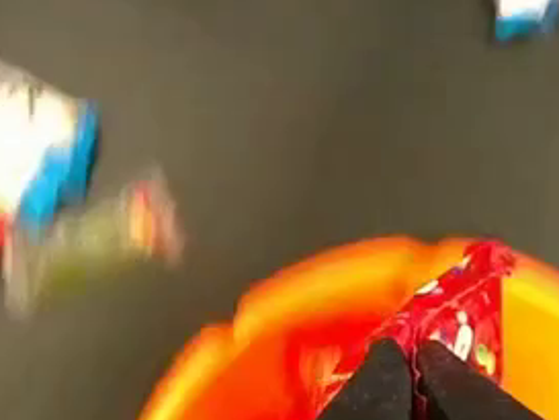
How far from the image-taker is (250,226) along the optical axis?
1.021 feet

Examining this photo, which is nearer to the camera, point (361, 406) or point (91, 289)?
point (361, 406)

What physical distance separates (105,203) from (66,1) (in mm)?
93

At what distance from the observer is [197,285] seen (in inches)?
11.89

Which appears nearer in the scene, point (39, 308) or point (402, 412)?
point (402, 412)

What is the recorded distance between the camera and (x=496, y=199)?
343 mm

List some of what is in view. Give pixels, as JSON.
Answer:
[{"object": "red candy", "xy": [457, 312]}]

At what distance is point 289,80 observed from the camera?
1.070ft

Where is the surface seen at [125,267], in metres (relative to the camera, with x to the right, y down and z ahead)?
(-0.067, 0.026, 0.295)

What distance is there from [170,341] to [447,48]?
20.4 cm

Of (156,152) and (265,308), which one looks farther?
(156,152)

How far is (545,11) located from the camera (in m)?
0.357

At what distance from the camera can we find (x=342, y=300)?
182mm

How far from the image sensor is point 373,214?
32.6 cm

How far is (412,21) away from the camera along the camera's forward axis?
1.136 ft

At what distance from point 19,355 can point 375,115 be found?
19.8 centimetres

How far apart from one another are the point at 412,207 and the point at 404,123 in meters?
0.043

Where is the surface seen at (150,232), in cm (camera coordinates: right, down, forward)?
(-5.6, 1.0, 29.6)
